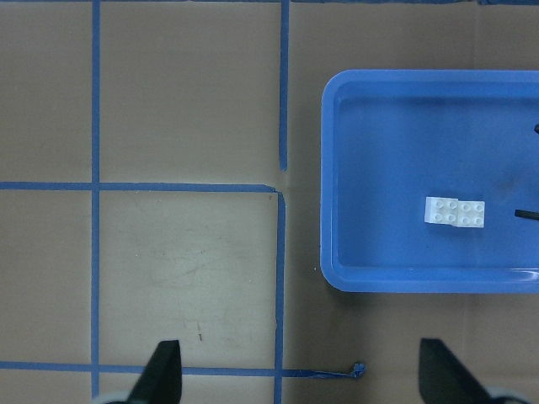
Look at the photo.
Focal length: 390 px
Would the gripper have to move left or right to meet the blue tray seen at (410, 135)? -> right
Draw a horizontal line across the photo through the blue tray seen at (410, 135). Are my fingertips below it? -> yes
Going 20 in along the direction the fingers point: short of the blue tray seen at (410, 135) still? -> no
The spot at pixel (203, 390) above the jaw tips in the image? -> no
